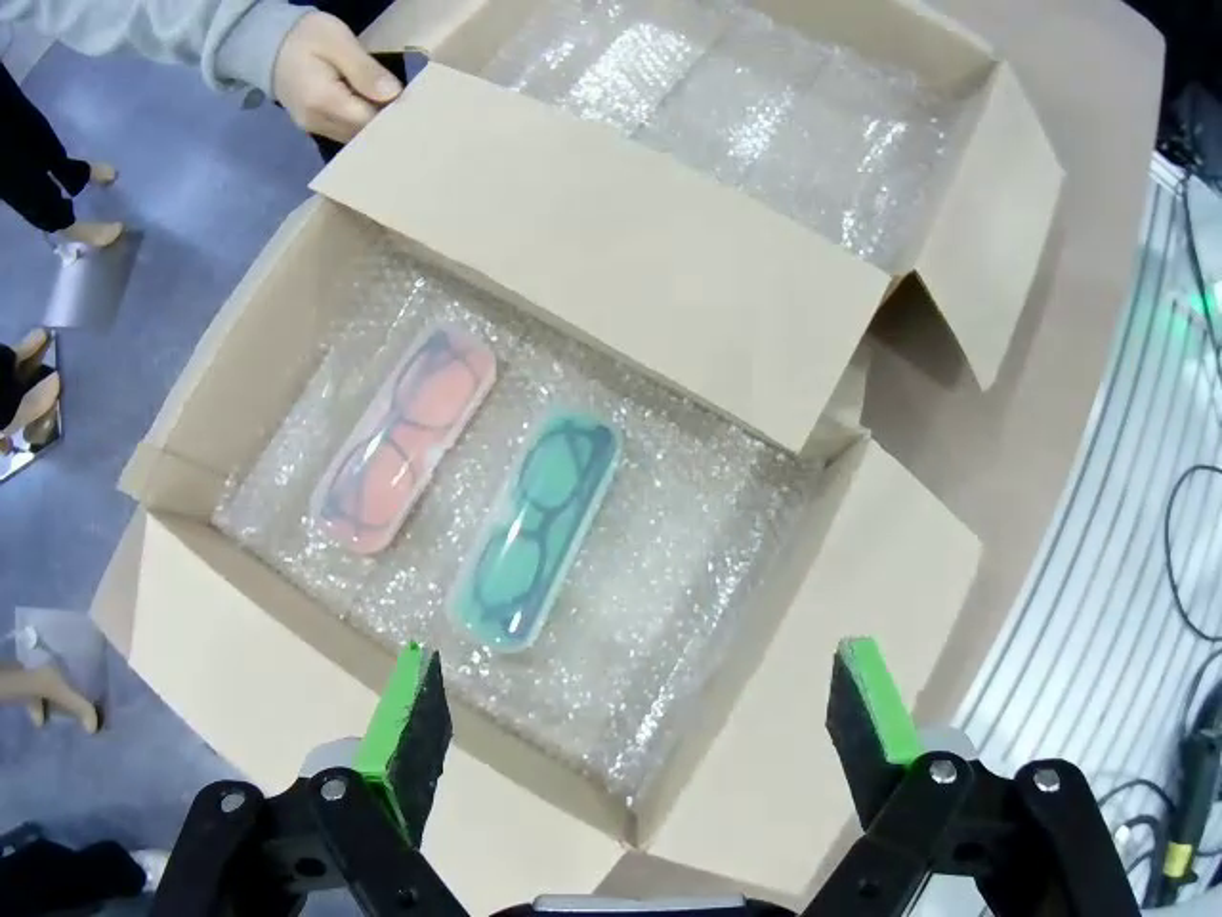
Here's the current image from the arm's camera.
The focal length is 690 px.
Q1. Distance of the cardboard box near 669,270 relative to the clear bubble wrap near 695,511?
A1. 15.5 cm.

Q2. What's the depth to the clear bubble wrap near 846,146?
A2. 48.8 cm.

